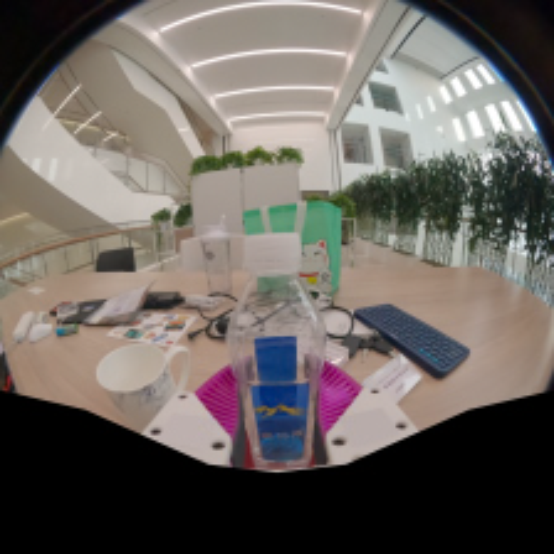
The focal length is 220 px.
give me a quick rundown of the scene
A wide fisheye view of a cluttered wooden table in a bright, white indoor atrium with lots of greenery. A clear bottle with a blue label is at the front between magenta ribbed fingers, with a white mug, a dark blue keyboard, cables and papers around it. A green bag with a cartoon cat and a clear tumbler stand further back.

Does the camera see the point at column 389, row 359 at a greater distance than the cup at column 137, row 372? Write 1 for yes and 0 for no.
1

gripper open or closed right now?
Partly open, around a bottle

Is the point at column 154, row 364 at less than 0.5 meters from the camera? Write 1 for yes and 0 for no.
1

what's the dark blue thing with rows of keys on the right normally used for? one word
Typing

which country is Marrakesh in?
Morocco

